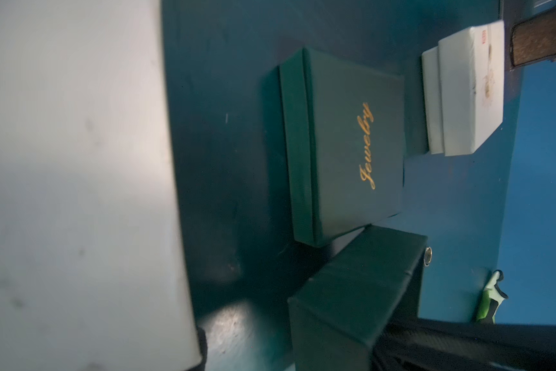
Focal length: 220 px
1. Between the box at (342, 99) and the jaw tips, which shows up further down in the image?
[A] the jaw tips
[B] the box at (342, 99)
A
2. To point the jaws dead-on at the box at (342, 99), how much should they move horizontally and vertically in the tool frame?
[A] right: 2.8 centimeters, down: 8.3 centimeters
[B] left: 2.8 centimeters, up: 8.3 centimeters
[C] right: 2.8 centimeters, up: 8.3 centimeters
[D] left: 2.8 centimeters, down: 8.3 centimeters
C
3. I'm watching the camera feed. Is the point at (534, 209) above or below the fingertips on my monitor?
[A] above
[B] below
A
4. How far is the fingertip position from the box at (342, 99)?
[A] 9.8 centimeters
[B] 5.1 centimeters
A
